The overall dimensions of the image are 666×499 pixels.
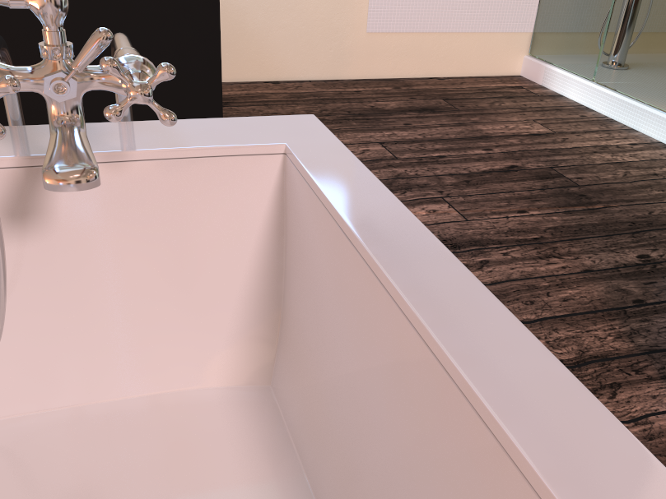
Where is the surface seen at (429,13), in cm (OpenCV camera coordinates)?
(55, -134, 414)

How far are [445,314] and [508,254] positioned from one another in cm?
166

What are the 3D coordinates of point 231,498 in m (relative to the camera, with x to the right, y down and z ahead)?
(-0.13, 0.33, 0.96)

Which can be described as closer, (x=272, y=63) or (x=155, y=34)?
(x=155, y=34)

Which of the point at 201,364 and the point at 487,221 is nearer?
the point at 201,364

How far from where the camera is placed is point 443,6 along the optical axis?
4147 mm

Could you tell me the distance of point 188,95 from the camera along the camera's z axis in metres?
2.83

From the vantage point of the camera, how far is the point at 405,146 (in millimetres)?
3168

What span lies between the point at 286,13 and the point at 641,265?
7.98 ft

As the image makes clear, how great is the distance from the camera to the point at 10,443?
3.39 ft

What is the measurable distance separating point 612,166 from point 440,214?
3.32 feet

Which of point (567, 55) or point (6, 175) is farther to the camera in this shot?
point (567, 55)

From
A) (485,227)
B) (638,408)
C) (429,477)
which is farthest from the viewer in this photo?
(485,227)

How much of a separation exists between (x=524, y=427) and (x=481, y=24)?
407cm

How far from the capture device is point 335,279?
911mm

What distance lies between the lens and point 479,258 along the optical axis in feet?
7.36

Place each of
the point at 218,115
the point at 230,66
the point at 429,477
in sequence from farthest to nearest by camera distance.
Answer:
the point at 230,66 > the point at 218,115 > the point at 429,477

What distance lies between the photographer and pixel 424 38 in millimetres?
4208

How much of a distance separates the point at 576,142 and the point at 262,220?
2.58m

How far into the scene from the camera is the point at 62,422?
1076 mm

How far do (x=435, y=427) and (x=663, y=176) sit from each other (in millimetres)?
2702

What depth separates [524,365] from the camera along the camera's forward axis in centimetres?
61

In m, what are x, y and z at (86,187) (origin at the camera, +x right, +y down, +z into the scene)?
(-0.24, -0.06, 0.74)
